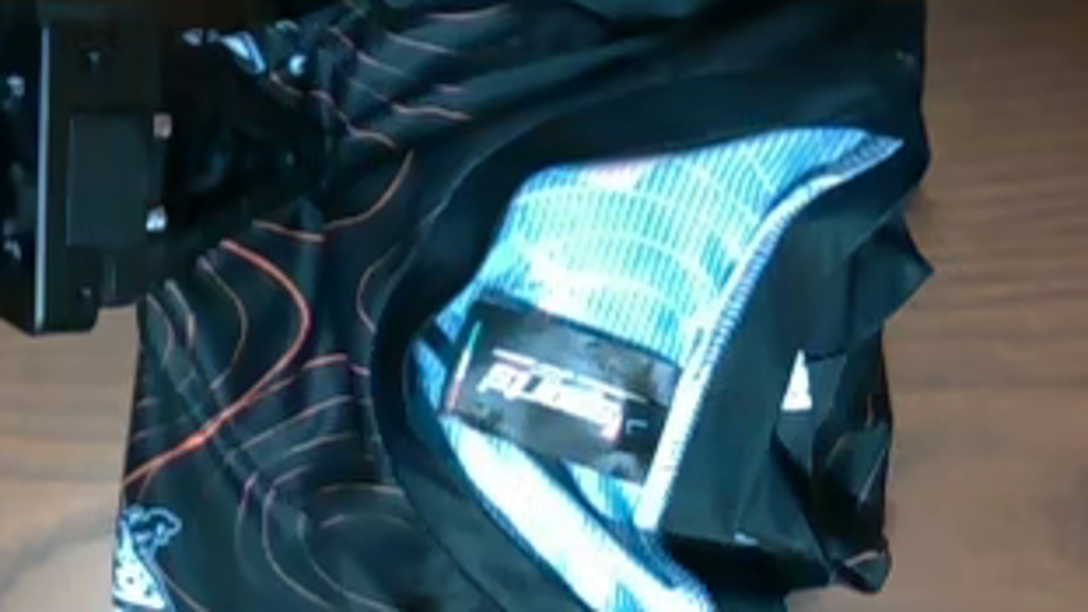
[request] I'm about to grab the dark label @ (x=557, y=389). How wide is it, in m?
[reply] About 0.033 meters.
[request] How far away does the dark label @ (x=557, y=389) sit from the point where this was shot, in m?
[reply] About 0.285 meters.
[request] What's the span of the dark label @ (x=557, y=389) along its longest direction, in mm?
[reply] About 53 millimeters.
